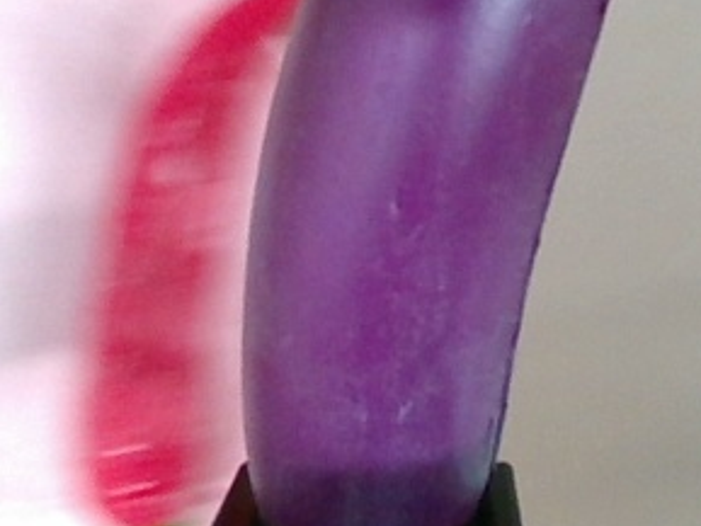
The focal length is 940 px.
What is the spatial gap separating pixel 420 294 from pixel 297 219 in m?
0.018

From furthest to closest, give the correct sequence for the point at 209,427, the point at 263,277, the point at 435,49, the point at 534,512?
the point at 534,512 → the point at 209,427 → the point at 263,277 → the point at 435,49

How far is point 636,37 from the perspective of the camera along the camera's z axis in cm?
27.5

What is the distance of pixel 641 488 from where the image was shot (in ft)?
1.220

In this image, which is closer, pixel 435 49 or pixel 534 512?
pixel 435 49

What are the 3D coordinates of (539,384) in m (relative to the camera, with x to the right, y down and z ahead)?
(0.066, 0.042, 0.326)

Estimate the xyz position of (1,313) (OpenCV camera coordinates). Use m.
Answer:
(-0.085, 0.012, 0.241)

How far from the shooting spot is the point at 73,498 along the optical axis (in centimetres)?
27.0

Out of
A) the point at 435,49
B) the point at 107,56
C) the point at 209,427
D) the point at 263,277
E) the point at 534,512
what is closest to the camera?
the point at 435,49

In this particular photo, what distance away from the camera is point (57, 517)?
0.270 meters

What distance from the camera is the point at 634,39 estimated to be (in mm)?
275

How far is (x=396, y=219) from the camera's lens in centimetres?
11.1

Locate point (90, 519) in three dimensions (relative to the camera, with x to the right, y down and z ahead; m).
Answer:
(-0.072, 0.071, 0.278)

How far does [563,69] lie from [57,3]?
140 mm

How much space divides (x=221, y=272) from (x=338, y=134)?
12.8 centimetres

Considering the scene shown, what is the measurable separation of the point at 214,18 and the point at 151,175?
0.039 m

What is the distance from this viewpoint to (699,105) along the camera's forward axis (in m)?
0.295

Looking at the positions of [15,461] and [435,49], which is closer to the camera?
[435,49]

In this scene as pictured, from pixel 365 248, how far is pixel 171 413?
0.467ft

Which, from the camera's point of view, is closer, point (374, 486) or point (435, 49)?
point (435, 49)

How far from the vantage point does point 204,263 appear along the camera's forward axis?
23.0 cm

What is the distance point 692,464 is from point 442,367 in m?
0.294

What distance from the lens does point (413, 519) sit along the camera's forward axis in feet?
0.427
